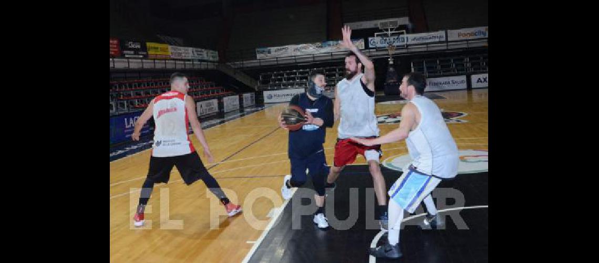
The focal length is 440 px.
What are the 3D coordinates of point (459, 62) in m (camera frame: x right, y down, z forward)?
(10.43, -4.47, 28.38)

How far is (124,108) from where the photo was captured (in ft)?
63.4

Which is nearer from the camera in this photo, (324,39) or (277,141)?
(277,141)

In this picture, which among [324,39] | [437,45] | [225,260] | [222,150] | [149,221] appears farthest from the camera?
[324,39]

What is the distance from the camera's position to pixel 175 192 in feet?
25.0

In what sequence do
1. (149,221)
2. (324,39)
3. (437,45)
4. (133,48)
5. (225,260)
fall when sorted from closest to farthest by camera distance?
(225,260)
(149,221)
(133,48)
(437,45)
(324,39)

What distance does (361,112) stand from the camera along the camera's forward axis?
5270 millimetres

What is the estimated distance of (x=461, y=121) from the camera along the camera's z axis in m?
13.9

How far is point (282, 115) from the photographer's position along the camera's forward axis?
16.3ft

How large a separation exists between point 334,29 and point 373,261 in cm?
3059

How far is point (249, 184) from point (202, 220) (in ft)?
6.10

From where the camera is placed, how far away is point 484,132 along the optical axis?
38.3 ft

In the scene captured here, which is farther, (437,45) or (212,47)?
(212,47)

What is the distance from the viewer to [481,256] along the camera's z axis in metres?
4.16

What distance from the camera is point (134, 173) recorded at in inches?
372

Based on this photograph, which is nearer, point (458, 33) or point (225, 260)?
point (225, 260)

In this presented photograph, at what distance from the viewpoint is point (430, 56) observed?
95.1ft

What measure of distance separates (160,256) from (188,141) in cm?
151

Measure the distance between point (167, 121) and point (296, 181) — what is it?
70.3 inches

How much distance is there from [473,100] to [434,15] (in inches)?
577

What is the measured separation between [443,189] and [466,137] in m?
5.22

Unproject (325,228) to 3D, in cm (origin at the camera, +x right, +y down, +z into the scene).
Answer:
(31, 114, 514)

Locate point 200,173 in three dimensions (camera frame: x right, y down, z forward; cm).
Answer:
(-130, 55, 576)
